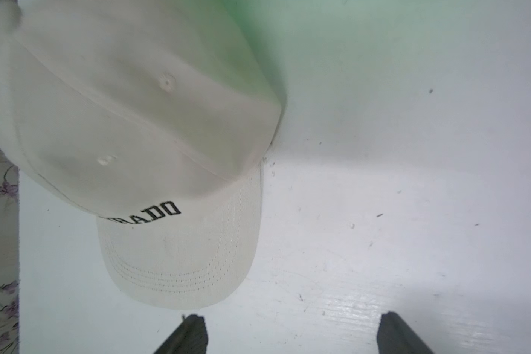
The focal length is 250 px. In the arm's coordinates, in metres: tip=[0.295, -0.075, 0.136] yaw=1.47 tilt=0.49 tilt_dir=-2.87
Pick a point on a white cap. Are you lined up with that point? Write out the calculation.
White cap: pixel (124, 95)
Going straight down, the gripper lands at: (321, 240)
Error right in the image ≈ -0.086 m
Error up in the image ≈ 0.090 m
Image right, in the arm's axes = (cos(yaw), sin(yaw)) = (cos(1.47), sin(1.47)) = (0.101, 0.995)
Image up, in the arm's axes = (-sin(yaw), cos(yaw)) = (-0.995, 0.101)
Move = error right · image right + error up · image up = -0.086 · (0.101, 0.995) + 0.090 · (-0.995, 0.101) = (-0.098, -0.076) m
New position = tip + move = (0.295, -0.075) + (-0.098, -0.076) = (0.197, -0.151) m
Distance to move = √((-0.098)² + (-0.076)²) = 0.124 m
Lined up (within 0.02 m)? 0.124 ≥ 0.02, so no
